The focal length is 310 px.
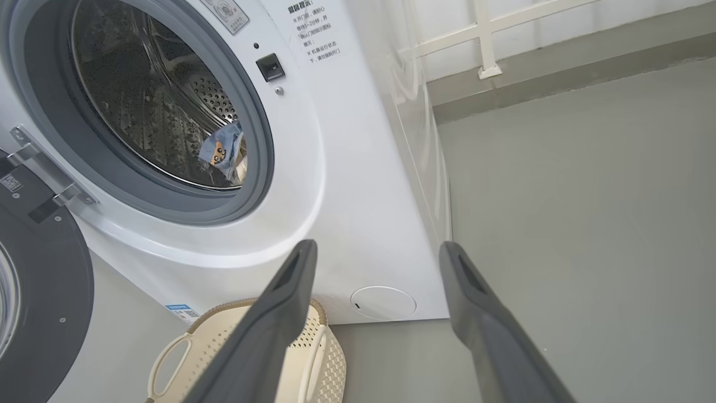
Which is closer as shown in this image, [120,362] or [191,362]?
[191,362]

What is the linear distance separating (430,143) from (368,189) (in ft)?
0.73

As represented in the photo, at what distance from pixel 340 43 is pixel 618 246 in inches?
21.06

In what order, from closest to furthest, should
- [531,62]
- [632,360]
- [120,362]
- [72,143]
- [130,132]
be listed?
[632,360] → [72,143] → [130,132] → [120,362] → [531,62]

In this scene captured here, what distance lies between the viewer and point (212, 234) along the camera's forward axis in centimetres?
47.9

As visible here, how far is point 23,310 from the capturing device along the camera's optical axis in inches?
15.37

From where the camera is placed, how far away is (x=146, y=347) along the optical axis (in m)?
0.75

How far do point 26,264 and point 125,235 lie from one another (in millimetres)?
123

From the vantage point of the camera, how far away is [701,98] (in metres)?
0.66

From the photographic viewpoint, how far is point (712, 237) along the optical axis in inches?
16.80

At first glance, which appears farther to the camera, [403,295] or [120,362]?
[120,362]

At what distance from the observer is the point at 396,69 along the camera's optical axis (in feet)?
1.19

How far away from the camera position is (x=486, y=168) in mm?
770

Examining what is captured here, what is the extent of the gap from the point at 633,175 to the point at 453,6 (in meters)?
0.67

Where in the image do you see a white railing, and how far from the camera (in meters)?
[489, 28], 0.886 meters

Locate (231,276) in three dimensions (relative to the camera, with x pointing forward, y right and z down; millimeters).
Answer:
(511, -206, 124)

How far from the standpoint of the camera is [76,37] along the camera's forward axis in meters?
0.39

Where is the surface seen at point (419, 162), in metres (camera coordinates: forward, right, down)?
(0.387, 0.077, -0.049)
